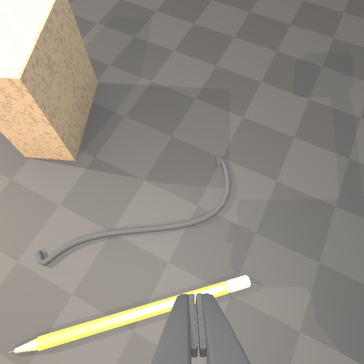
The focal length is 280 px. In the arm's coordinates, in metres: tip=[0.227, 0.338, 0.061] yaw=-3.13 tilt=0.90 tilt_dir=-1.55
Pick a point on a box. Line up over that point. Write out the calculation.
Box: pixel (29, 72)
Going straight down, the gripper lands at: (190, 304)
Error right in the image ≈ -0.087 m
Error up in the image ≈ 0.113 m
Image right, in the arm's axes = (cos(yaw), sin(yaw)) = (cos(-3.13), sin(-3.13)) = (-1.000, -0.012)
Image up, in the arm's axes = (-sin(yaw), cos(yaw)) = (0.012, -1.000)
Move = error right × image right + error up × image up = -0.087 × (-1.000, -0.012) + 0.113 × (0.012, -1.000) = (0.088, -0.112) m
New position = tip + move = (0.227, 0.338) + (0.088, -0.112) = (0.315, 0.226) m
Length of the move = √(0.088² + (-0.112)²) = 0.142 m
Lined up to begin with (within 0.02 m)? 0.142 ≥ 0.02, so no
